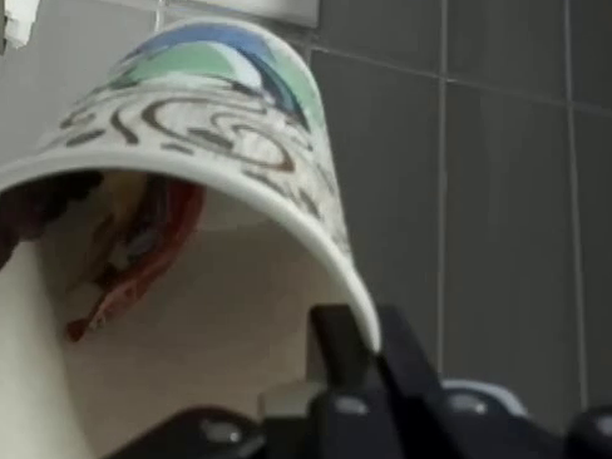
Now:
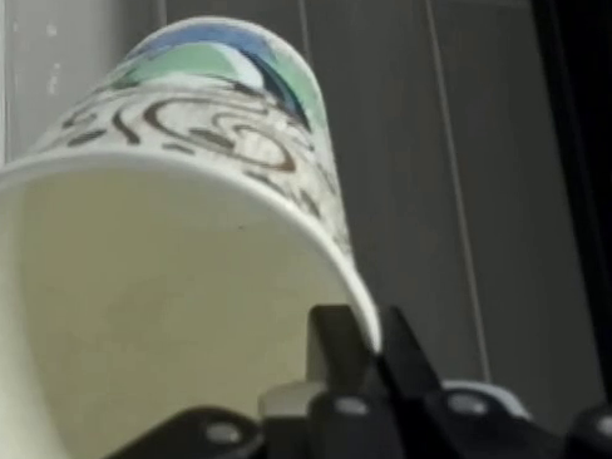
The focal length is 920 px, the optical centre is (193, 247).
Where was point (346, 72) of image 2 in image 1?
[479, 171]
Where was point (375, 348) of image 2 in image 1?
on the gripper
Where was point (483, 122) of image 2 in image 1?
out of view
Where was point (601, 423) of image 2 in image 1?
on the gripper
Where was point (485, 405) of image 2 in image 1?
on the gripper
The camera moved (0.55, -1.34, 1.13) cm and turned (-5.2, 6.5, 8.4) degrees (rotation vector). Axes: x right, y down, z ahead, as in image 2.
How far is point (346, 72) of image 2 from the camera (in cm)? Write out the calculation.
Match in image 1: (479, 171)
Lens distortion: small
Corrected for the turn = (479, 171) rotated by (5.2, -6.5, -8.4) degrees = (351, 56)
Parallax in y = 56 − 72 = -16 px
Pixels from centre = 56 − 247 = -191 px
Depth = (focal length × move down − pixels from centre × move ahead) / parallax = (920 × (-1.34) − (-191) × 1.13) / (-16) = (-1232.8 − (-215.83)) / (-16) = -1016.97 / (-16) = 63.6 cm
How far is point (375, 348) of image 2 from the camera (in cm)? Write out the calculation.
Match in image 1: it moves with the camera, so can't triangulate
Estimated depth ≈ 14.7 cm
